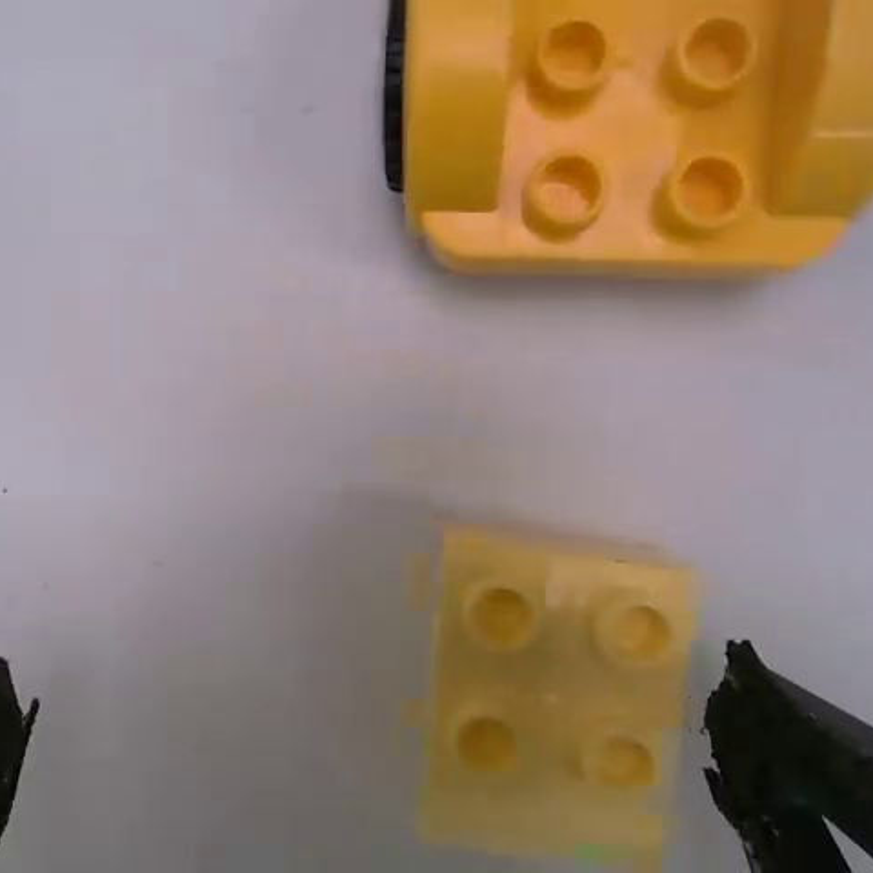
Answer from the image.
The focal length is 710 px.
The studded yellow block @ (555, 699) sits 1 inch from the gripper's fingertips.
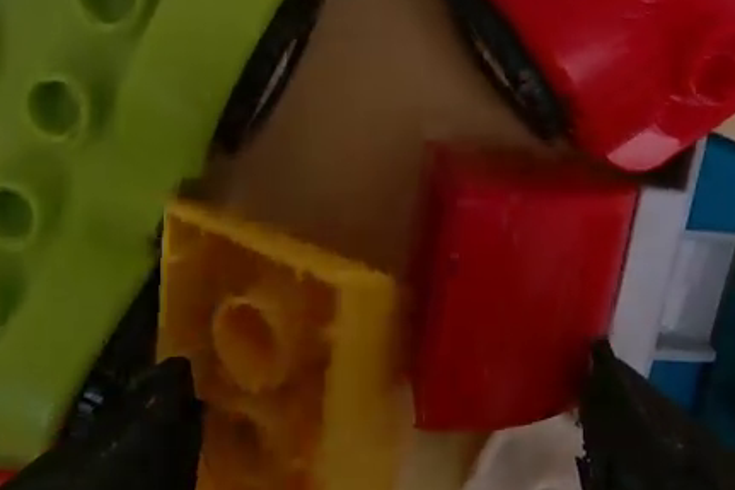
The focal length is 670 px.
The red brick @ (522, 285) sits 1 inch from the gripper's fingertips.
